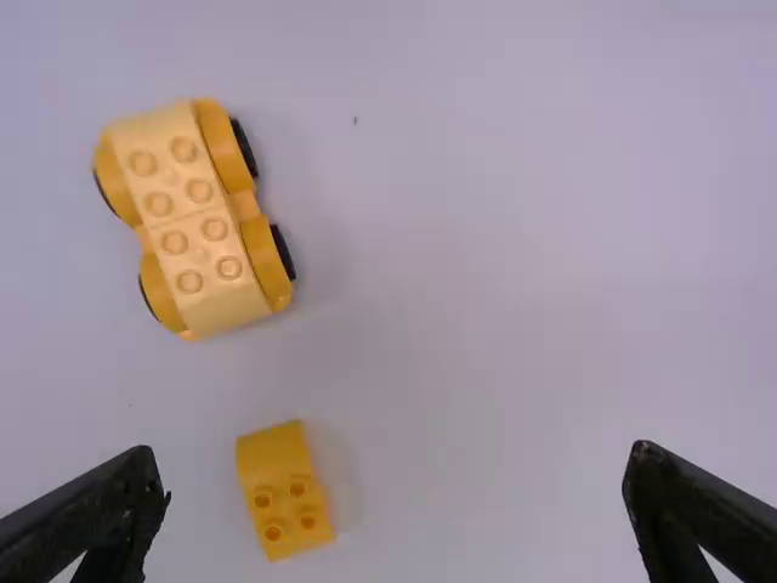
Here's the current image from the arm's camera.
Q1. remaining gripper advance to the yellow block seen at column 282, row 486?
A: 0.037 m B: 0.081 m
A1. B

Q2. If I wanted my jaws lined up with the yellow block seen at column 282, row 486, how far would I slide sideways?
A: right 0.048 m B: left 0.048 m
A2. B

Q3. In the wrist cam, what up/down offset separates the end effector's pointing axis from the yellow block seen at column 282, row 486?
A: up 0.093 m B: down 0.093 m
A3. B

